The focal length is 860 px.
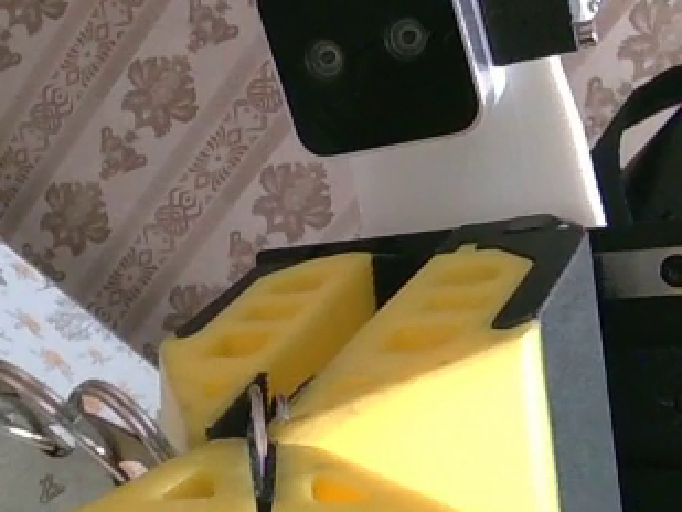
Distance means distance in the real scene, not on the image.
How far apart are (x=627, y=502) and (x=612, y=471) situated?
25 mm

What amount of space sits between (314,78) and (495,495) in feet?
0.320

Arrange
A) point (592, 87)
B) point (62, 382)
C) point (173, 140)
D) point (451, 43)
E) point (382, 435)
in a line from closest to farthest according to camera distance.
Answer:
1. point (382, 435)
2. point (451, 43)
3. point (62, 382)
4. point (592, 87)
5. point (173, 140)

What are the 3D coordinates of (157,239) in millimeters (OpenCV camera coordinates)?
(-158, -14, 730)

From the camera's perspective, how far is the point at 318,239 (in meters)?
0.710

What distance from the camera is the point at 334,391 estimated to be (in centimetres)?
10.7

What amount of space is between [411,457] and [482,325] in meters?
0.021

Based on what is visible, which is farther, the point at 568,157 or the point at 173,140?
the point at 173,140

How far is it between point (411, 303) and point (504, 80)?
0.066 metres

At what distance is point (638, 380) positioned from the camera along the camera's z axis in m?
0.161

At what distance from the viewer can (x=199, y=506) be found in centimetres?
7.7

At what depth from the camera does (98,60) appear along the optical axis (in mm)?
695

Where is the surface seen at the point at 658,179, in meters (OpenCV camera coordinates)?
(0.082, -0.020, 0.231)

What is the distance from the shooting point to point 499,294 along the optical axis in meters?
0.125

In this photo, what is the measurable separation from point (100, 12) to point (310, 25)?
0.568 meters

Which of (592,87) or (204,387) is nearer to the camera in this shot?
(204,387)

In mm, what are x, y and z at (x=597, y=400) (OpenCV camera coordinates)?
(37, 21, 134)

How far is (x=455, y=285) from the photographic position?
134 mm

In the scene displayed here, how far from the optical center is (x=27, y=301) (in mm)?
631

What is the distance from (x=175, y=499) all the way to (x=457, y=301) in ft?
0.197

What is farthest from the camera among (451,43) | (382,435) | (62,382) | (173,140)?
(173,140)

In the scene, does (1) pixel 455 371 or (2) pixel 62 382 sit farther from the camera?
(2) pixel 62 382

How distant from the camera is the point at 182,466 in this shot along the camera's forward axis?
0.275ft
